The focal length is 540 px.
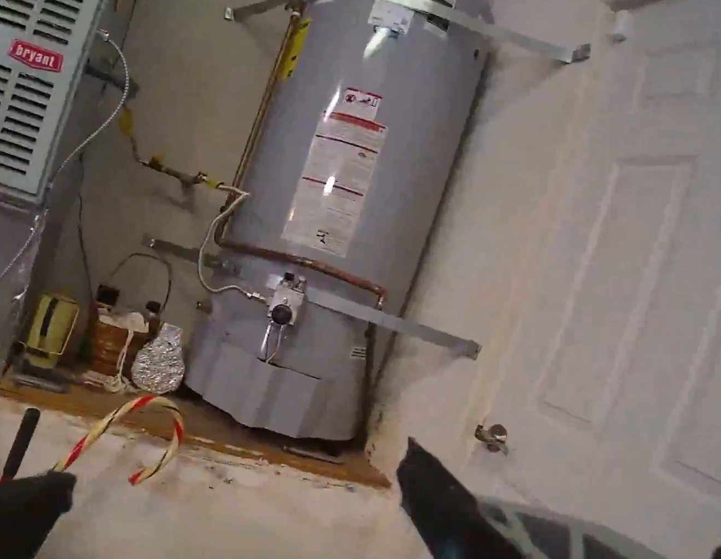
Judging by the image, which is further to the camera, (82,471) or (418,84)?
(418,84)

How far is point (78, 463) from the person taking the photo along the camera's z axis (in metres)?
1.10

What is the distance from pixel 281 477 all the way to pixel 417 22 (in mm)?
1305

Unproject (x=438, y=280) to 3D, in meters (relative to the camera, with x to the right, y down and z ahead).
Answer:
(0.250, -0.002, 1.752)

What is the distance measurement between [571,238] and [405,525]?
876 mm

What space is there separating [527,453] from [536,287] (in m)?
0.42

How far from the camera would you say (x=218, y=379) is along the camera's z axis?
1.47 m

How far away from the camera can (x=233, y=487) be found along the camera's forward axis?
4.272 ft

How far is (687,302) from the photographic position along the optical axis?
1.10 meters

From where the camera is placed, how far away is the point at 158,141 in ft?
5.88

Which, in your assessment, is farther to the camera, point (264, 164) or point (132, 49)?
point (132, 49)

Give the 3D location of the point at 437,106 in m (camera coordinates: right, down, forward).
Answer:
(0.232, -0.505, 1.648)

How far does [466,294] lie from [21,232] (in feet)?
4.04

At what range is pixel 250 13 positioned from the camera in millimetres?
1877

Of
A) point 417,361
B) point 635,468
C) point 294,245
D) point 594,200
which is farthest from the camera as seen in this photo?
point 417,361

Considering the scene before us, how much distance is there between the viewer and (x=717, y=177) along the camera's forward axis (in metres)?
1.12

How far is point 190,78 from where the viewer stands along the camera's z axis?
184.4cm

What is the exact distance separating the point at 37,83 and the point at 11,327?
59.7 centimetres

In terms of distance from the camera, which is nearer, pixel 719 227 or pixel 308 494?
pixel 719 227

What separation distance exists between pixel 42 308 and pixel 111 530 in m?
0.62

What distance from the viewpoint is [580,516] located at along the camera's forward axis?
3.632 ft

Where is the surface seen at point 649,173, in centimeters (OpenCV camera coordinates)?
(65.3, -24.2, 127.4)

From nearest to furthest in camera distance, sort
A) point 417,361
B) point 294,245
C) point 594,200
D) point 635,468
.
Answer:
point 635,468 < point 594,200 < point 294,245 < point 417,361
